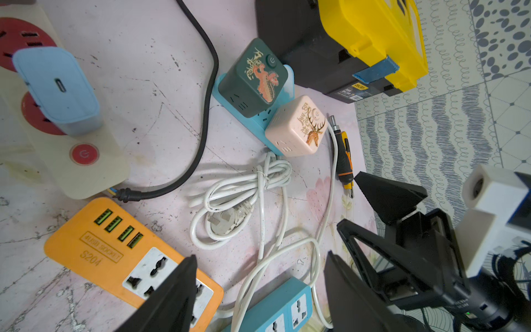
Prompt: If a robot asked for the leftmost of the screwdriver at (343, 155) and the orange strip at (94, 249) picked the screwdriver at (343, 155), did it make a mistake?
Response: Yes.

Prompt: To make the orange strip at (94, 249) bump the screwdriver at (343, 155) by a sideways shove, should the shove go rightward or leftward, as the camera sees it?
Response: Rightward.

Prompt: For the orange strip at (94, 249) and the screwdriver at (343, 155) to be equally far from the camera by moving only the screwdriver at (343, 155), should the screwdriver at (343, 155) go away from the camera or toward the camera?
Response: Toward the camera.

